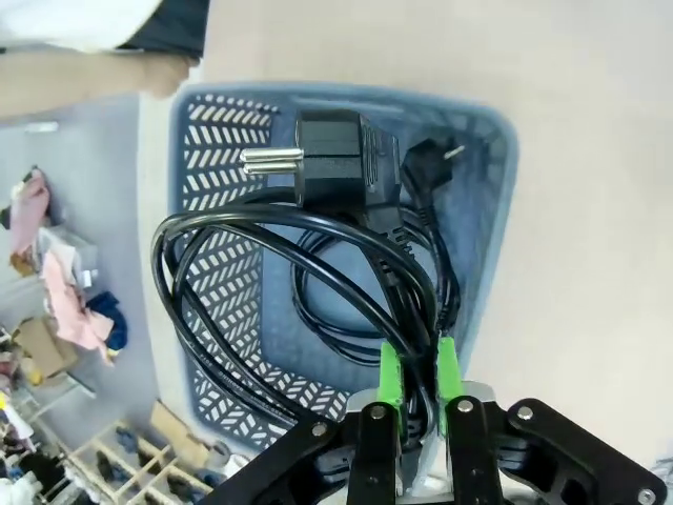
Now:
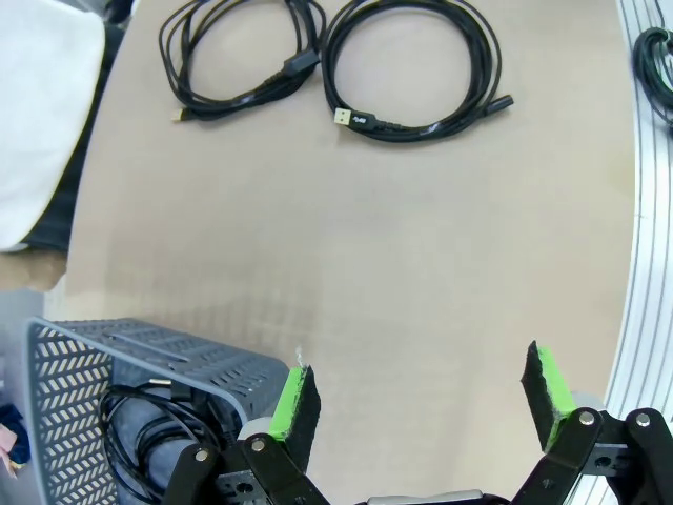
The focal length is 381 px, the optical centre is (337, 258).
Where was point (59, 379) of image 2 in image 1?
[210, 174]
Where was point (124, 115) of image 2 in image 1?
out of view
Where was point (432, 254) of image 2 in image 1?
[621, 33]
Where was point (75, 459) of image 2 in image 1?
[220, 280]
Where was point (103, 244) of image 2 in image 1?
[249, 39]
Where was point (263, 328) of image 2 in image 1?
[458, 97]
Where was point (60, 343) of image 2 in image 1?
[214, 129]
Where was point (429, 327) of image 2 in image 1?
[626, 103]
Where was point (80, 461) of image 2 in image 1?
[226, 283]
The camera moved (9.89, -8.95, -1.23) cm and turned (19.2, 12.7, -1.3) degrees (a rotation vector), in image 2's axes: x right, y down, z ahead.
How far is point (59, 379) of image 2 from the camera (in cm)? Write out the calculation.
Match in image 1: (210, 174)
Lens distortion: too large to triangulate
Depth by eye ~ 27.8 cm
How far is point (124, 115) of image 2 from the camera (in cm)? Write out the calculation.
Match in image 1: out of view, so can't triangulate
Depth by eye ~ 37.3 cm
